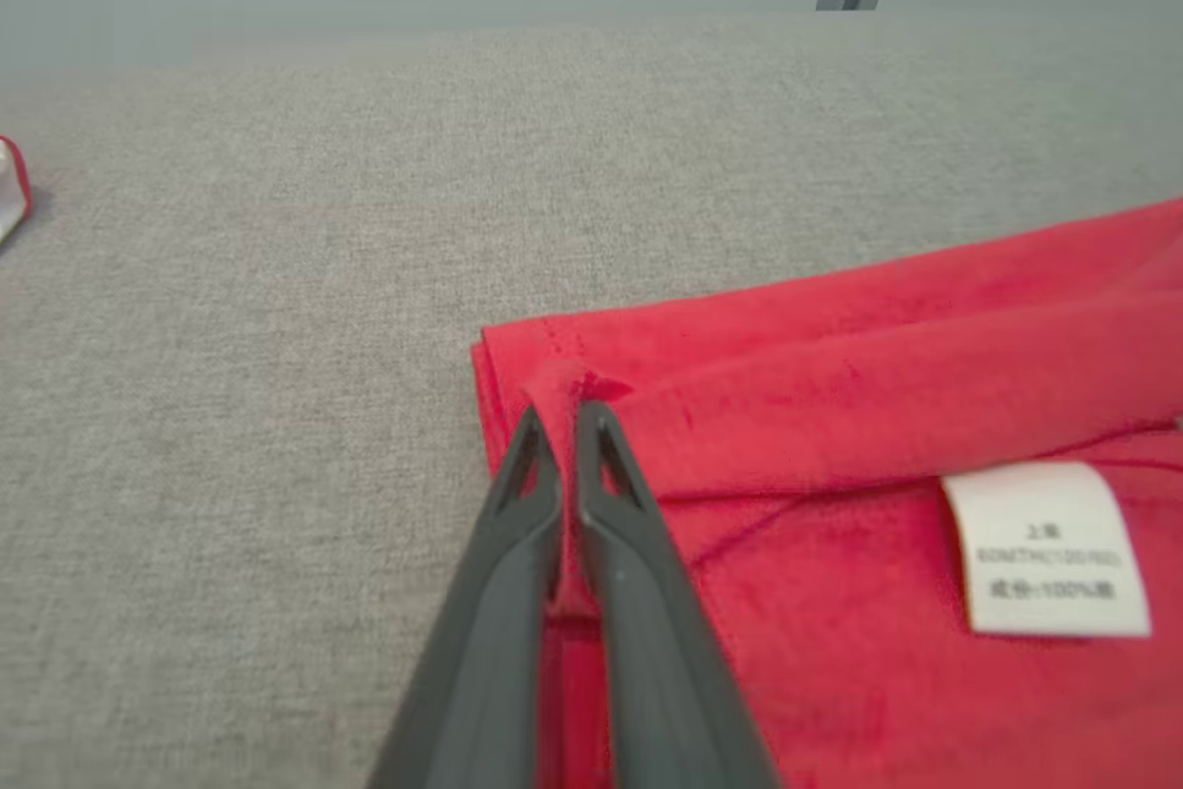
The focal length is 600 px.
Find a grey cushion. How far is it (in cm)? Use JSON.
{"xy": [146, 475], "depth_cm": 12.1}
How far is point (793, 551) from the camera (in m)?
0.107
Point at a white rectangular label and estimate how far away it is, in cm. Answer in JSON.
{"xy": [1053, 585], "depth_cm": 9.4}
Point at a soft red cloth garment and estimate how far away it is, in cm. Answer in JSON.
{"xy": [1049, 707], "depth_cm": 8.8}
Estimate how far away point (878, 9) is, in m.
0.584
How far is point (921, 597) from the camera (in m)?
0.100
